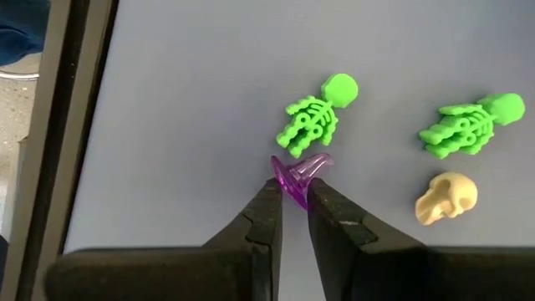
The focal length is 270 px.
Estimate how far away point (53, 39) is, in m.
0.096
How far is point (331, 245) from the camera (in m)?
0.077
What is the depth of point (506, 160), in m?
0.113
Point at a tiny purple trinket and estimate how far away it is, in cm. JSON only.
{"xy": [298, 174], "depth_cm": 10.7}
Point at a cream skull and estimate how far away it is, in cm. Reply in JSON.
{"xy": [445, 198], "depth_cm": 10.4}
